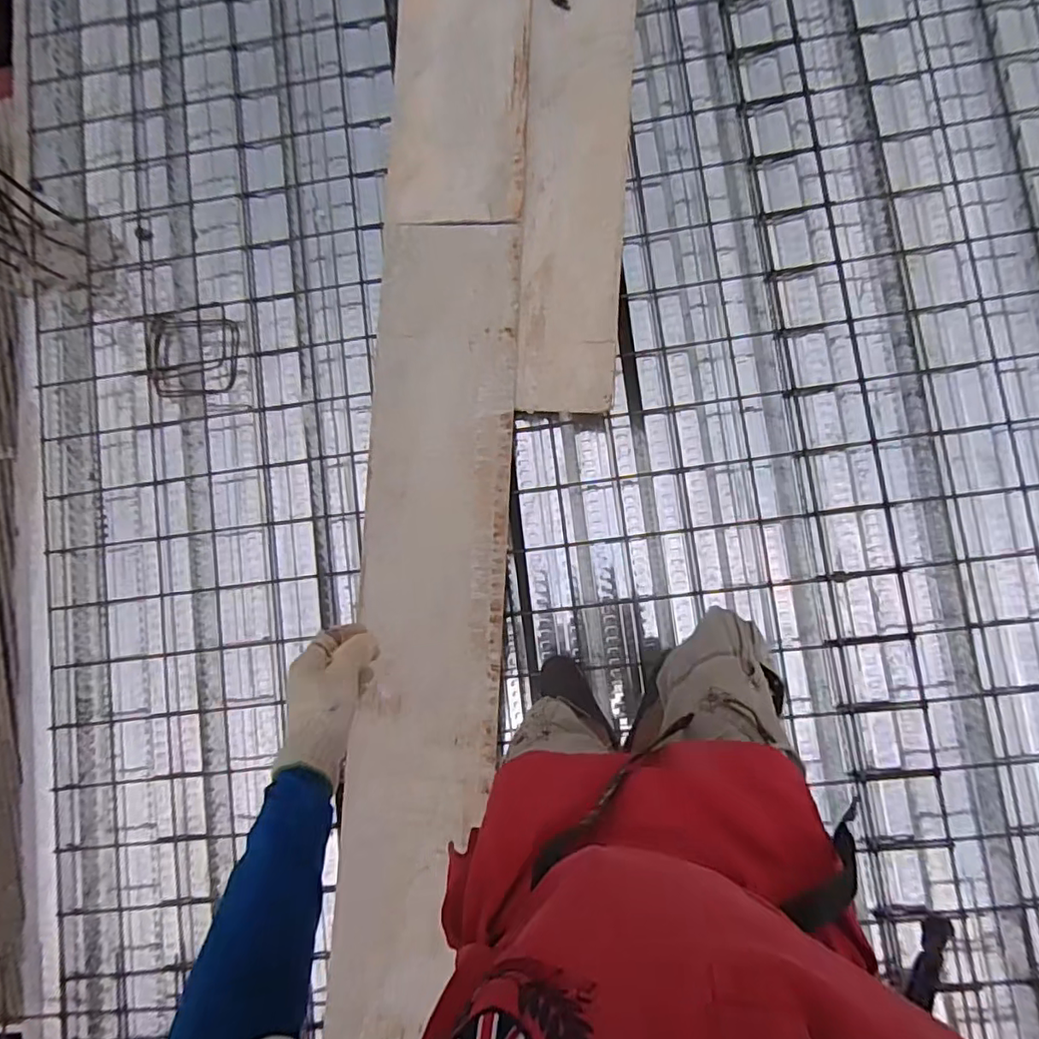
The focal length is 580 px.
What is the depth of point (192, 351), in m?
1.523
